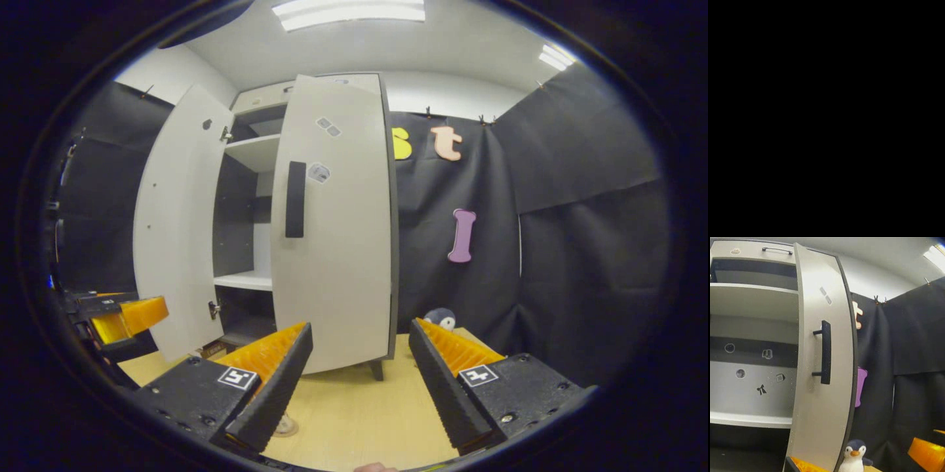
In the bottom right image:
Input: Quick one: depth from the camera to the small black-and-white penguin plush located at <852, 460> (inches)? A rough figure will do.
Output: about 24 inches
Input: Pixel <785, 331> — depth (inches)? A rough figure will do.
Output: about 29 inches
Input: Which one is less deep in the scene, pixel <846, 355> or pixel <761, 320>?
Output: pixel <846, 355>
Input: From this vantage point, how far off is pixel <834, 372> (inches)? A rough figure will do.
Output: about 17 inches
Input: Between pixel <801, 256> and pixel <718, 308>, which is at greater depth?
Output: pixel <718, 308>
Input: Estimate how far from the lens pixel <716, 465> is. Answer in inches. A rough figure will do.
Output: about 14 inches
